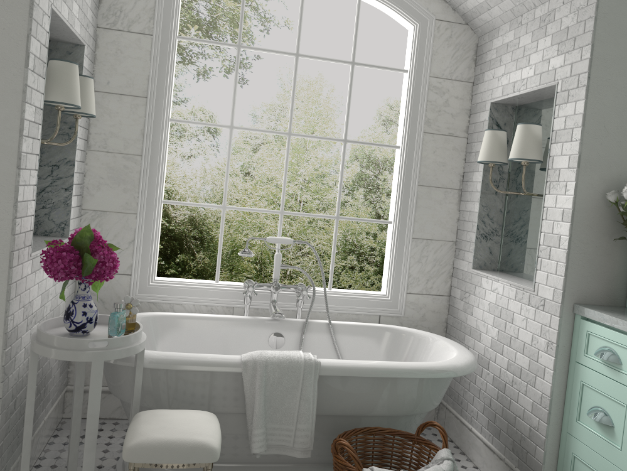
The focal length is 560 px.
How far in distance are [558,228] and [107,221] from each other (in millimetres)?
2598

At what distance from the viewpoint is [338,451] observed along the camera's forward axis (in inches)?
93.6

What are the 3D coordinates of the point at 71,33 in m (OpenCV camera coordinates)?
(-1.25, -1.04, 2.83)

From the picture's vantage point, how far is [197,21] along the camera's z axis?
8.27 metres

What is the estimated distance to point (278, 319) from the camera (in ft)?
11.3

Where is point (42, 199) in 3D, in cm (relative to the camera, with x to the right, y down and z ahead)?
(-152, -20, 311)

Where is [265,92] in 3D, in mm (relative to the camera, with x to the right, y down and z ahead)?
(-753, -2233, 8573)

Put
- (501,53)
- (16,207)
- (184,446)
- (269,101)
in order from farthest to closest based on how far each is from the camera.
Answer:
1. (269,101)
2. (501,53)
3. (16,207)
4. (184,446)

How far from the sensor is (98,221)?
345cm

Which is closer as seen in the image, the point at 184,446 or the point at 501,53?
the point at 184,446

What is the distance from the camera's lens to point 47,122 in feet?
10.1

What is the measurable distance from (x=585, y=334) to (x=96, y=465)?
258 cm

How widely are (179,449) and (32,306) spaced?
1.06m

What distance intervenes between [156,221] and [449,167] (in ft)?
6.58

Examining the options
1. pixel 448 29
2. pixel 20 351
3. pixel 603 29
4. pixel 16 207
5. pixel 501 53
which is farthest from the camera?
pixel 448 29

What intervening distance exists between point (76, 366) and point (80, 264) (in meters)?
0.57

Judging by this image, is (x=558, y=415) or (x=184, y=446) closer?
(x=184, y=446)

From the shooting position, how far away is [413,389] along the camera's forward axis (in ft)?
9.31

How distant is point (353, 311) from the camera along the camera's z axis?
12.5 feet

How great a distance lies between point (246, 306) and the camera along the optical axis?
350 centimetres

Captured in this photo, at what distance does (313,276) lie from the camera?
900cm

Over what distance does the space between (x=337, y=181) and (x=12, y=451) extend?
271 inches

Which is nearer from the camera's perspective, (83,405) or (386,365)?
(386,365)
